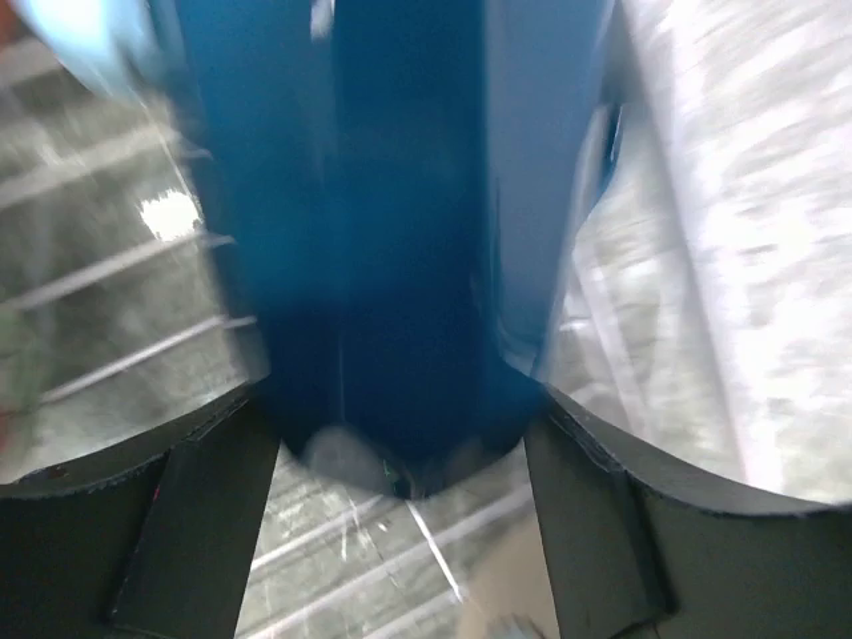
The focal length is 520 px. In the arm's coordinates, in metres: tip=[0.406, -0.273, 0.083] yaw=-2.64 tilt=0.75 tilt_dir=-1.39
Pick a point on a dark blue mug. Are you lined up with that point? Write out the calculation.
Dark blue mug: at (386, 200)
Going straight down, the gripper lands at: (403, 384)
Offset right in the image ≈ -0.012 m
Offset up in the image ≈ 0.050 m
Image right, in the arm's axes = (cos(yaw), sin(yaw)) = (cos(-2.64), sin(-2.64)) = (-0.877, -0.481)
Image up, in the arm's axes = (-sin(yaw), cos(yaw)) = (0.481, -0.877)
Move = offset right × image right + offset up × image up = -0.012 × (-0.877, -0.481) + 0.050 × (0.481, -0.877) = (0.035, -0.038) m
Target = tip + move = (0.406, -0.273) + (0.035, -0.038) = (0.441, -0.311) m
Length of the move = √(0.035² + (-0.038)²) = 0.052 m
Lined up (within 0.02 m)? 0.052 ≥ 0.02, so no
